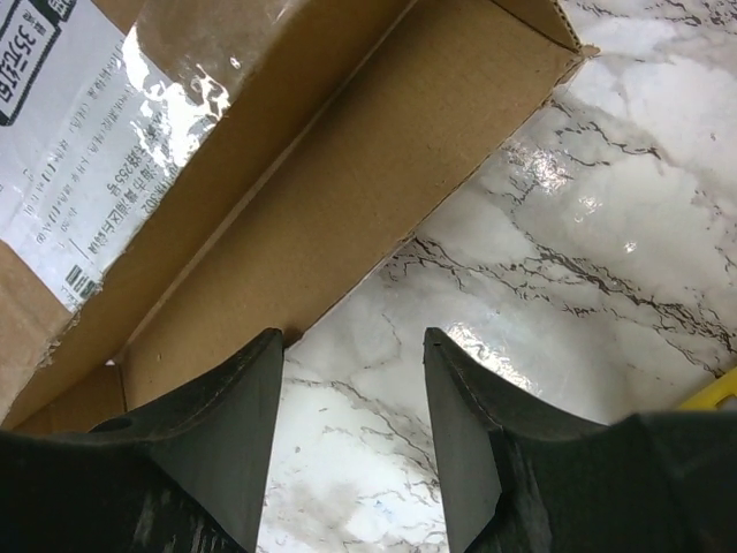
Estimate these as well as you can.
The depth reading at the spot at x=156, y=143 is 0.112 m.
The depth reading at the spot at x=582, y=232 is 0.173 m.
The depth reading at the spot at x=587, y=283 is 0.179 m.
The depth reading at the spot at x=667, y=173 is 0.162 m.
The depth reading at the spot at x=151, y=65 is 0.105 m.
